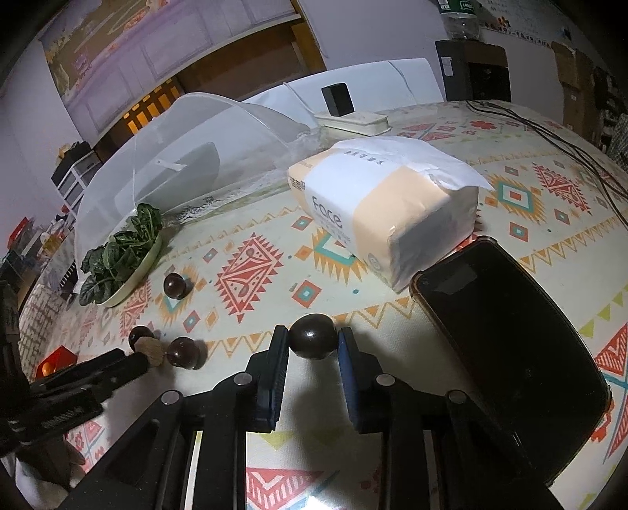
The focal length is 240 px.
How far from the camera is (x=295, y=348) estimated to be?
4.70 inches

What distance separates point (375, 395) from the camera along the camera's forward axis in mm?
73

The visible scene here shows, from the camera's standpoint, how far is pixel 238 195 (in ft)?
1.029

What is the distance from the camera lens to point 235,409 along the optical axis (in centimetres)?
6.3

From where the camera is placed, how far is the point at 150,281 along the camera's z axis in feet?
0.934

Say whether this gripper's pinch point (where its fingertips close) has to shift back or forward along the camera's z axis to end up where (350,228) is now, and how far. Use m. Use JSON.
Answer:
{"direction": "forward", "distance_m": 0.021}

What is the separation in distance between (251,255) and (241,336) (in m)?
0.089

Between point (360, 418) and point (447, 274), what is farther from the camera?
point (447, 274)

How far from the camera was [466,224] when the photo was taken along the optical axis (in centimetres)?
14.4

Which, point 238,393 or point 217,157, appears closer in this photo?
point 238,393

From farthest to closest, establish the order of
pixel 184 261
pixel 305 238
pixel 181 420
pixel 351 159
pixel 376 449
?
pixel 184 261
pixel 305 238
pixel 351 159
pixel 376 449
pixel 181 420

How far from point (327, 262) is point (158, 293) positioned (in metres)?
0.216

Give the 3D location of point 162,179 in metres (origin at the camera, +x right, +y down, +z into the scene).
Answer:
(-0.245, -0.151, 0.323)

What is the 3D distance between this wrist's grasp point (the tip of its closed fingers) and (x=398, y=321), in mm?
55

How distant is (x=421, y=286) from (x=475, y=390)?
7.2 centimetres

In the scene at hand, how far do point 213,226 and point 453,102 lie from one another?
609 mm

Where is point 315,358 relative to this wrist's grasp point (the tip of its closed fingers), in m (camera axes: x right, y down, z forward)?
(0.002, 0.009, -0.009)

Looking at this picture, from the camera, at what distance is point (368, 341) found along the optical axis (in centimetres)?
13.9

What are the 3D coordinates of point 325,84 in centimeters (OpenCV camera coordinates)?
(4.7, -59.3, 59.5)

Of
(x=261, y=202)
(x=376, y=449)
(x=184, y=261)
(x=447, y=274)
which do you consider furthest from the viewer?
(x=261, y=202)

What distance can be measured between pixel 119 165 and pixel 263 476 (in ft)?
1.984

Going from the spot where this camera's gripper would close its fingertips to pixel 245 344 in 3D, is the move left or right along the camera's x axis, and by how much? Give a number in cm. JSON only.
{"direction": "left", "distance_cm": 4.9}

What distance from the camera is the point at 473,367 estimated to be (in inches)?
3.72

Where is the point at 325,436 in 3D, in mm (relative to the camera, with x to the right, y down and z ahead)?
(8, 91, 109)

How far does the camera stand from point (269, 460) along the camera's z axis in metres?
0.106

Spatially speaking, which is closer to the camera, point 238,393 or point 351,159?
point 238,393

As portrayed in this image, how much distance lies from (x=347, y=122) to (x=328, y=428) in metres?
0.450
